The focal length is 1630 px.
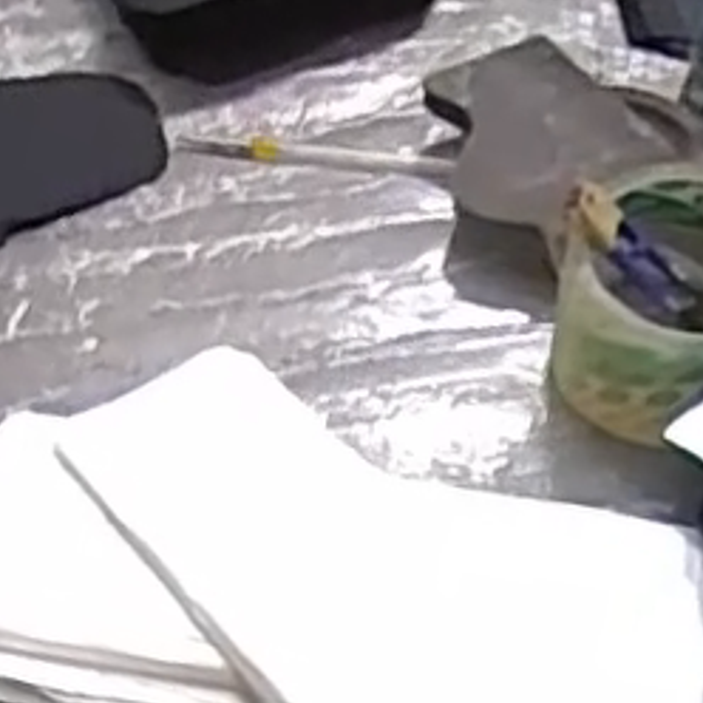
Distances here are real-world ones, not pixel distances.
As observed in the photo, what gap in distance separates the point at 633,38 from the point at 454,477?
10.45 inches

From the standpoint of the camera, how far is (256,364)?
64.3 centimetres

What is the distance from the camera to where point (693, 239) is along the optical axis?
65.0cm

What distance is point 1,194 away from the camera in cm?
69.9

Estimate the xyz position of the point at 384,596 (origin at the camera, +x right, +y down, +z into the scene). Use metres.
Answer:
(0.011, 0.086, 0.565)

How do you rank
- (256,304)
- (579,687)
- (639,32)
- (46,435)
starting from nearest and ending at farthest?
(579,687), (46,435), (256,304), (639,32)

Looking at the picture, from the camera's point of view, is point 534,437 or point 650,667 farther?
point 534,437

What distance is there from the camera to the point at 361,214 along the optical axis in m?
0.70

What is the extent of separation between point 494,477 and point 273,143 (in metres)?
0.20

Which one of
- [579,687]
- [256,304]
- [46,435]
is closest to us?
[579,687]

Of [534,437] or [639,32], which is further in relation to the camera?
[639,32]

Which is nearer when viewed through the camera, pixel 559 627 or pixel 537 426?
pixel 559 627

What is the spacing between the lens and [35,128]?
72.1 centimetres

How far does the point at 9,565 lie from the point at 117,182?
19.9 cm

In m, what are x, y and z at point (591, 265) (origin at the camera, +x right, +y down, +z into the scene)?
(0.087, -0.031, 0.595)

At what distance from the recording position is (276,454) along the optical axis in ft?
2.00

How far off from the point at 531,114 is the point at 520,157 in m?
0.02

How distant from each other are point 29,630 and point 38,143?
247 millimetres

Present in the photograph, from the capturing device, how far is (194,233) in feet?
2.27

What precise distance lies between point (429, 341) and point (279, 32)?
0.556 feet

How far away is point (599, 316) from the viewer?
1.949 feet

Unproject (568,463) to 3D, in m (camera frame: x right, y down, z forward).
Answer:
(0.083, 0.043, 0.618)

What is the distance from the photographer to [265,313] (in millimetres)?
668
